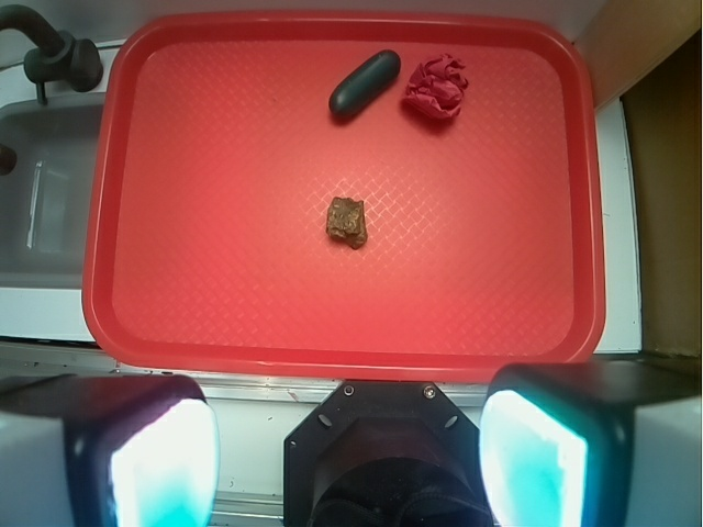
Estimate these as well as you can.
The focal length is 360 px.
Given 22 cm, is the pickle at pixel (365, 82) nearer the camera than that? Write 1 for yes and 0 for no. 0
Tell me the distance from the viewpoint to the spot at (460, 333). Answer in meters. 0.291 m
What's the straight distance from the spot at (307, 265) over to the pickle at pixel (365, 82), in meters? 0.158 m
